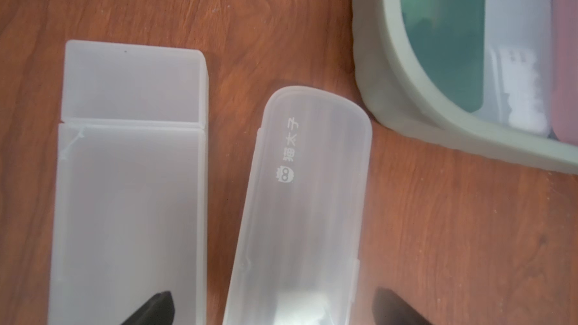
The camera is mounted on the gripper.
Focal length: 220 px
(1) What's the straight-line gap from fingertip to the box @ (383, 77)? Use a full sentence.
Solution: The distance separating the box @ (383, 77) from the fingertips is 11.4 centimetres.
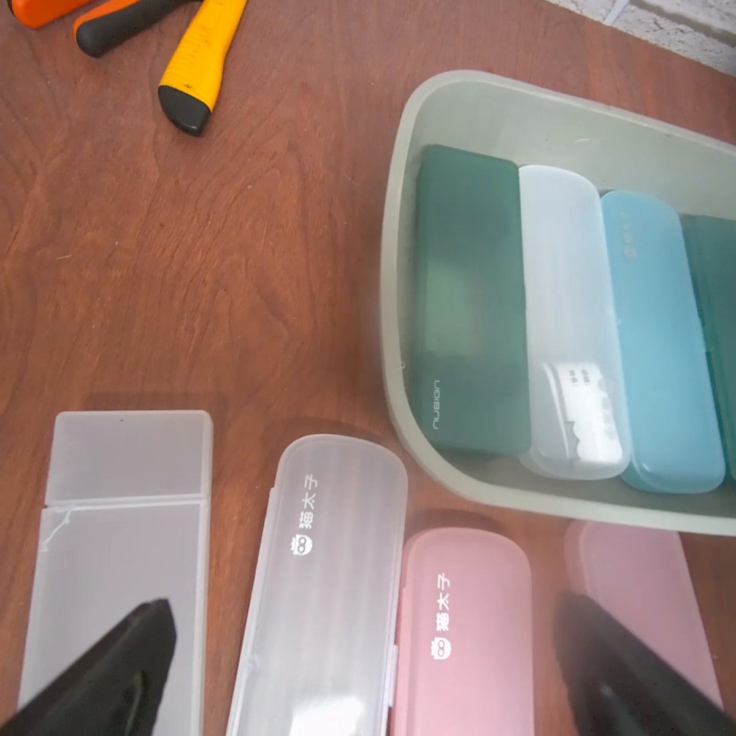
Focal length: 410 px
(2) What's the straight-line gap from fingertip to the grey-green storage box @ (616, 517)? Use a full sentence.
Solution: The distance separating the grey-green storage box @ (616, 517) from the fingertips is 16.5 centimetres.
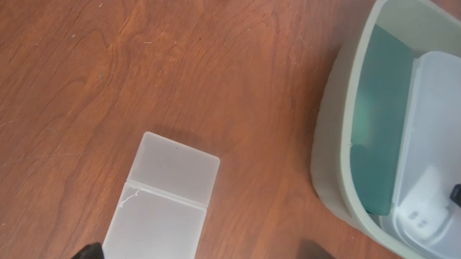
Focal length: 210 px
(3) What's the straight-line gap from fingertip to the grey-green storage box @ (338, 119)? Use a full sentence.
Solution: The distance separating the grey-green storage box @ (338, 119) from the fingertips is 15.9 centimetres.
